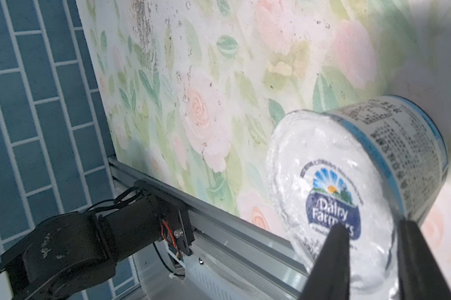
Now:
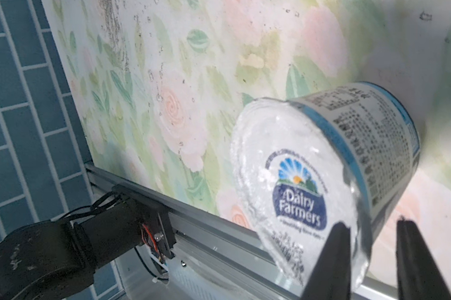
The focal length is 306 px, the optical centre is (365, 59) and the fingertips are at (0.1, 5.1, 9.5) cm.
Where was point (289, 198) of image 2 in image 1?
[322, 207]
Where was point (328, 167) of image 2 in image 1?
[366, 180]
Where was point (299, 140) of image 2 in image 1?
[336, 152]
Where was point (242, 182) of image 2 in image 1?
[276, 189]
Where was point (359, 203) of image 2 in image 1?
[396, 216]
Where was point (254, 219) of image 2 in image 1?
[286, 225]
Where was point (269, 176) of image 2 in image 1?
[304, 184]
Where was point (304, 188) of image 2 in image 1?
[338, 198]
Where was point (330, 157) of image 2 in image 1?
[369, 170]
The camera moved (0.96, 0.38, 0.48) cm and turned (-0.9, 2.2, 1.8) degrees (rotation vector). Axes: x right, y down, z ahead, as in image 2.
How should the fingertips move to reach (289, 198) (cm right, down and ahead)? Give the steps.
Match in image 1: (322, 207)
Lens distortion: small
Corrected for the turn = (322, 207) rotated by (0.9, -2.2, -1.8) degrees = (315, 203)
Parallax in x = 315 - 289 = 26 px
Pixels from centre = 315 - 365 = -50 px
Depth = (focal length * move right - pixels from centre * move ahead) / parallax = (306 * 0.96 - (-50) * 0.48) / 26 = (293.76 - (-24)) / 26 = 317.76 / 26 = 12.2 cm
Right of the camera: about -3.1 cm
Down from the camera: about 5.2 cm
Offset = (right, down, depth) - fingertips = (-3.1, 5.2, 12.2) - (0.1, 5.1, 9.5) = (-3.2, 0.1, 2.7) cm
Between the fingers? no
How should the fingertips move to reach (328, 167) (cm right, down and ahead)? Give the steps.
Match in image 1: (366, 180)
Lens distortion: small
Corrected for the turn = (366, 180) rotated by (0.9, -2.2, -1.8) degrees = (358, 175)
Parallax in x = 358 - 328 = 30 px
Pixels from centre = 358 - 365 = -7 px
Depth = (focal length * move right - pixels from centre * move ahead) / parallax = (306 * 0.96 - (-7) * 0.48) / 30 = (293.76 - (-3.36)) / 30 = 297.12 / 30 = 9.9 cm
Right of the camera: about -1.2 cm
Down from the camera: about 3.3 cm
Offset = (right, down, depth) - fingertips = (-1.2, 3.3, 9.9) - (0.1, 5.1, 9.5) = (-1.3, -1.8, 0.4) cm
Between the fingers? maybe
